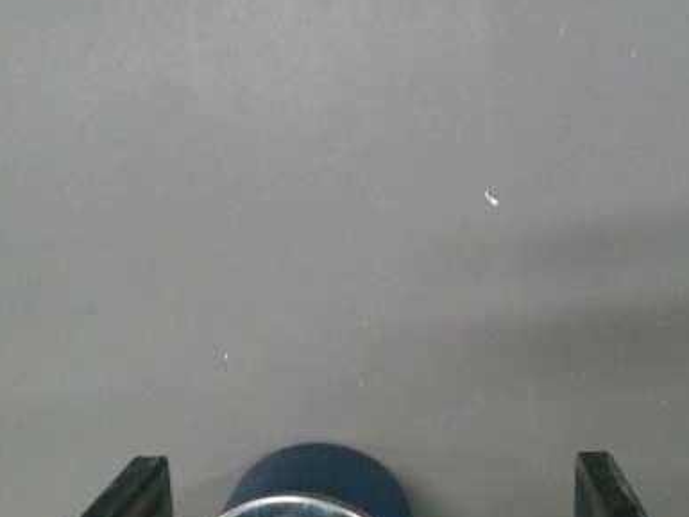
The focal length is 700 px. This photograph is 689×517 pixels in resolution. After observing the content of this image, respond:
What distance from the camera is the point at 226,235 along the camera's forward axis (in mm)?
549

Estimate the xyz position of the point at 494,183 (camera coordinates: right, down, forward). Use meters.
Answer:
(0.112, -0.056, 0.507)

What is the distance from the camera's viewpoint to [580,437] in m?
0.55

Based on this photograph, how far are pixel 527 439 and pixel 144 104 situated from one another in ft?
1.30

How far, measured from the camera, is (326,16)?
49.7 centimetres

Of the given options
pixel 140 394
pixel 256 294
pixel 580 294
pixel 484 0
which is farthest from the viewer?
pixel 140 394

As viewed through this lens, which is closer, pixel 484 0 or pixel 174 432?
pixel 484 0

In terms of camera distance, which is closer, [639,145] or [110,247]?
[639,145]

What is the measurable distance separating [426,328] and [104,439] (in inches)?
11.36

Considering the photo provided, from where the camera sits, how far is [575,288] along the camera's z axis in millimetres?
518

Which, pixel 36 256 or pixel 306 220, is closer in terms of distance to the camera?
pixel 306 220

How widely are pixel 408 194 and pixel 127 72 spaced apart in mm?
227

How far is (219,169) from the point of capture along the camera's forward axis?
1.760 ft

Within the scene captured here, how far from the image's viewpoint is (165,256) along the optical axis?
1.838ft

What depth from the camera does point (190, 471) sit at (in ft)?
1.98

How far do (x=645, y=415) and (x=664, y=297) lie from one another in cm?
9.9

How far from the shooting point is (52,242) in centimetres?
57.1

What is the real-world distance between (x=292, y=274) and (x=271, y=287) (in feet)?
0.07

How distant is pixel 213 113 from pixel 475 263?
0.23 metres

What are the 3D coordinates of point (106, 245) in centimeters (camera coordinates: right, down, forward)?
(-18.5, -1.0, 56.5)

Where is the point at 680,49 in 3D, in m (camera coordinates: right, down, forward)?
(0.238, -0.149, 0.464)

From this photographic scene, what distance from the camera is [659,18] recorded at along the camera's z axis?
0.46 metres

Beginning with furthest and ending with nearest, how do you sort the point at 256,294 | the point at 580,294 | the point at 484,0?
1. the point at 256,294
2. the point at 580,294
3. the point at 484,0
